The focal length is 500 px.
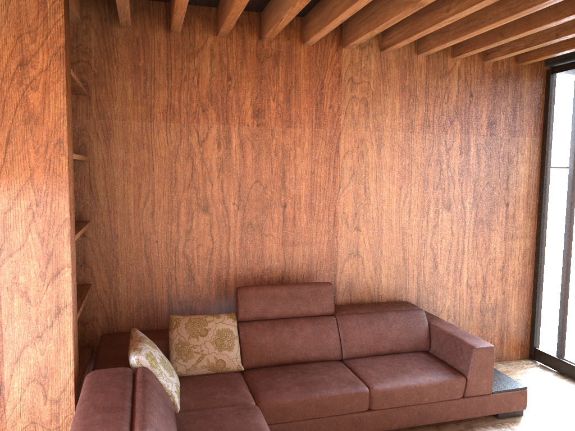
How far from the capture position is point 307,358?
9.93 ft

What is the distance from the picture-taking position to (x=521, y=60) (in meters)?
3.67

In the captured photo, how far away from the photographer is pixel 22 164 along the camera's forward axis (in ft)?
6.81

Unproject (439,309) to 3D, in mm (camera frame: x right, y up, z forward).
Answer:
(1079, -682, 3721)

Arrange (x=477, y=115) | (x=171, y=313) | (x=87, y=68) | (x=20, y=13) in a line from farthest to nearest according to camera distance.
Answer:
(x=477, y=115), (x=171, y=313), (x=87, y=68), (x=20, y=13)

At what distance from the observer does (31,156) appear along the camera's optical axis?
82.0 inches

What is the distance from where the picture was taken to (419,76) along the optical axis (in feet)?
11.5

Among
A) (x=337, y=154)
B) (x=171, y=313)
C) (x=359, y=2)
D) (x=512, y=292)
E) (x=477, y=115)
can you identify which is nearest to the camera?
(x=359, y=2)

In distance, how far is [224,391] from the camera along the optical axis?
261 cm

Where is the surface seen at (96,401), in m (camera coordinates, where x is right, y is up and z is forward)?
(-0.78, -0.72, 1.95)

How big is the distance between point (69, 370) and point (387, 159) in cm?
235

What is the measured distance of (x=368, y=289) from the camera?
353 centimetres

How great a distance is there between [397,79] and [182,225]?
1.77 metres

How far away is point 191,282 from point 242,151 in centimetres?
90

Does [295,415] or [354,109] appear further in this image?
[354,109]

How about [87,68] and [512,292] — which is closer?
[87,68]

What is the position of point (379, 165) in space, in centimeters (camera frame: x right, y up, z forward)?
(58, 37, 347)

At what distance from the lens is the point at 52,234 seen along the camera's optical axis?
2.13m

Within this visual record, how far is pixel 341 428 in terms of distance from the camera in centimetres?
268

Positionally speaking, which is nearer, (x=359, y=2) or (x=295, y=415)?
(x=359, y=2)

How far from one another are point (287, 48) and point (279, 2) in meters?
0.49

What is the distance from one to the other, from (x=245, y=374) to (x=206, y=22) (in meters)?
2.12

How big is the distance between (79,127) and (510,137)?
3004 millimetres
